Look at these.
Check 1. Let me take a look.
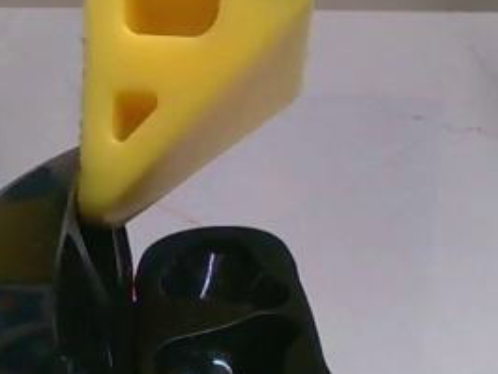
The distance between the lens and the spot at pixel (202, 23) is 9.0 centimetres.
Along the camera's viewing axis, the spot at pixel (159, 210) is 43.9 centimetres out.
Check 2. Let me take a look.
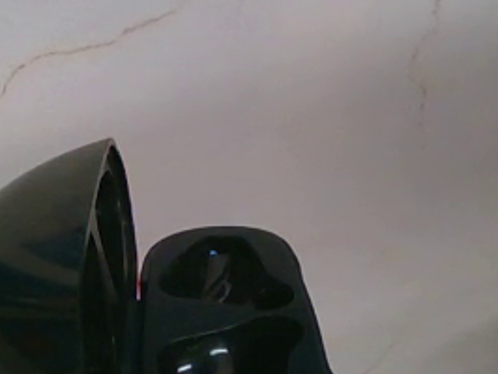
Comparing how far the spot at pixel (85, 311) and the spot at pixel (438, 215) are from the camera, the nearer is the spot at pixel (85, 311).
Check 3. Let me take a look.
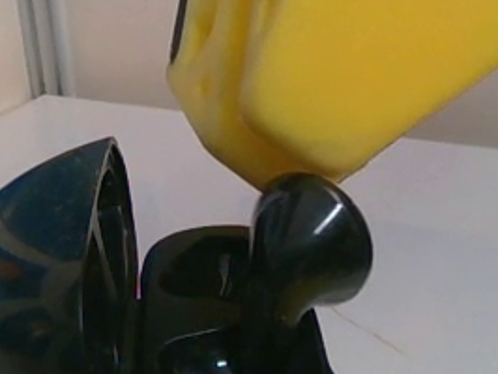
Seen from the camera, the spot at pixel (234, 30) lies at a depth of 9.6 centimetres.
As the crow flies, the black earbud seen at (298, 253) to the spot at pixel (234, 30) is 3.6 centimetres.
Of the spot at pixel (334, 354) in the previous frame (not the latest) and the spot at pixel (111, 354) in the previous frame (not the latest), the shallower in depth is the spot at pixel (111, 354) in the previous frame (not the latest).
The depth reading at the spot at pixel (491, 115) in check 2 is 29.6 centimetres.
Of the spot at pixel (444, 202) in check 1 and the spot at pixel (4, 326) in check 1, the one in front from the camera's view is the spot at pixel (4, 326) in check 1.
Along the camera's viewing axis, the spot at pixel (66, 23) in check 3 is 85.7 centimetres out.
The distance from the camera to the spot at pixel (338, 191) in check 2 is 26.1 centimetres.
